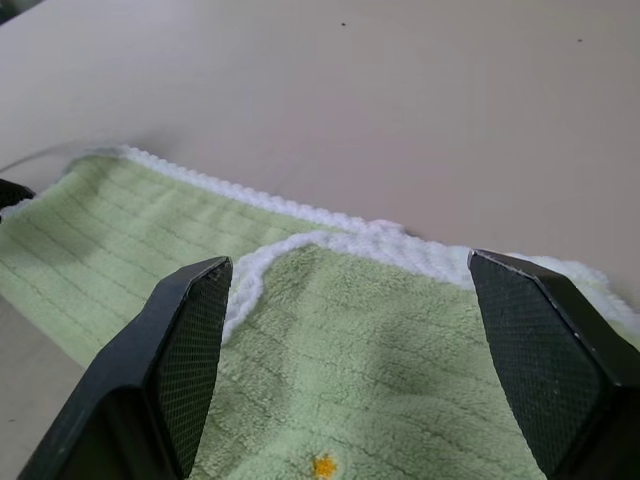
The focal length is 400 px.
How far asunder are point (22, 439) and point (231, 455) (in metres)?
0.098

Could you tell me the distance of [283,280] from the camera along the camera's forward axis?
16.6 cm

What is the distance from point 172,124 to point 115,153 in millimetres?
49

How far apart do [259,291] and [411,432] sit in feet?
0.255

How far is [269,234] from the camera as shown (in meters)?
0.193

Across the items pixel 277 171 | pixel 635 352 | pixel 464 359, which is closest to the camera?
pixel 635 352

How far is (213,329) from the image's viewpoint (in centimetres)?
8.6

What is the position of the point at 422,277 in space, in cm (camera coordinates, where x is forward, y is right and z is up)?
(16.0, 4.4, -1.5)

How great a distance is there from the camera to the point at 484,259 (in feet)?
0.314

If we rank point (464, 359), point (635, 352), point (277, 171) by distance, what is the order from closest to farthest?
point (635, 352) < point (464, 359) < point (277, 171)

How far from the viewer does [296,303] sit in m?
0.161

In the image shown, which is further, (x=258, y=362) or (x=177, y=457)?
(x=258, y=362)

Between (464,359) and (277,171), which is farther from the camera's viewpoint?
(277,171)

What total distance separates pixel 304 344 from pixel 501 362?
82 mm

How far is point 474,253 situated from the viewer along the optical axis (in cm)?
10.2

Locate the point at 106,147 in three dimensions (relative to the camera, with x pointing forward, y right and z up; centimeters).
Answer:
(26.6, -14.1, 6.3)

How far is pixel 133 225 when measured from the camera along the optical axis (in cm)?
22.2

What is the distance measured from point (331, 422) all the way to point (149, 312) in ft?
0.293

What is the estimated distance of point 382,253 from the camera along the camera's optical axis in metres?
0.169

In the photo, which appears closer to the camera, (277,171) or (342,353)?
(342,353)

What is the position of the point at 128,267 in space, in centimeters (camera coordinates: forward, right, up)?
(20.1, -9.5, -1.4)

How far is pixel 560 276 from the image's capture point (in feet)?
0.245

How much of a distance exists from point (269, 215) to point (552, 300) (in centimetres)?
15.1
